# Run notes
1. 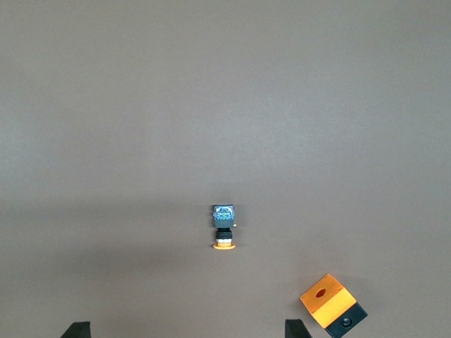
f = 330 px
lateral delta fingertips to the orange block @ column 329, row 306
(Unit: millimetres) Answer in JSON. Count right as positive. {"right_mm": 210}
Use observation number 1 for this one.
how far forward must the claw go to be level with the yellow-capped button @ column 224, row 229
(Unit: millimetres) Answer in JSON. {"value_mm": 413}
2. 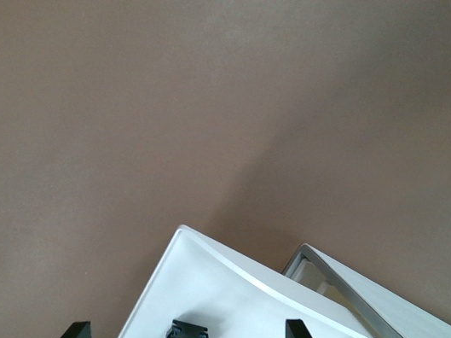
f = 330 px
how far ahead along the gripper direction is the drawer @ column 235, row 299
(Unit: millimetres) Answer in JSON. {"value_mm": 121}
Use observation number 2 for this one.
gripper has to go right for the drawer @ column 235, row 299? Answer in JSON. {"value": true}
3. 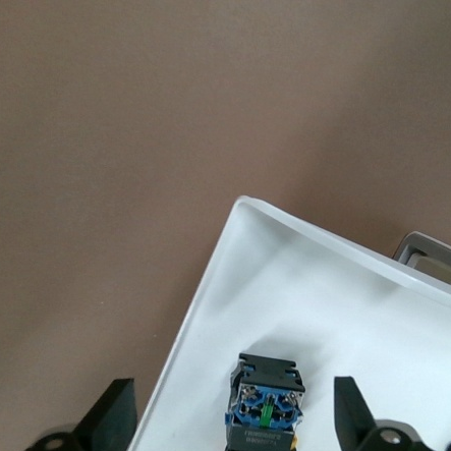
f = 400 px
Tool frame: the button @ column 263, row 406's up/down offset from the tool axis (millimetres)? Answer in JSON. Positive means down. {"down_mm": 23}
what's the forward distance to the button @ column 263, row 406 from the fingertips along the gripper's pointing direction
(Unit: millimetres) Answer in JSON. {"value_mm": 28}
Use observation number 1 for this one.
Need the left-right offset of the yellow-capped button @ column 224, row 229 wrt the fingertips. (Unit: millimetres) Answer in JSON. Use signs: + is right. {"right_mm": 40}
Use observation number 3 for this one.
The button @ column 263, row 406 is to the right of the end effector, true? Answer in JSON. {"value": true}
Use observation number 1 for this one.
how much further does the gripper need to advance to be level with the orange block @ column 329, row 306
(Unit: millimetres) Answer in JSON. {"value_mm": 358}
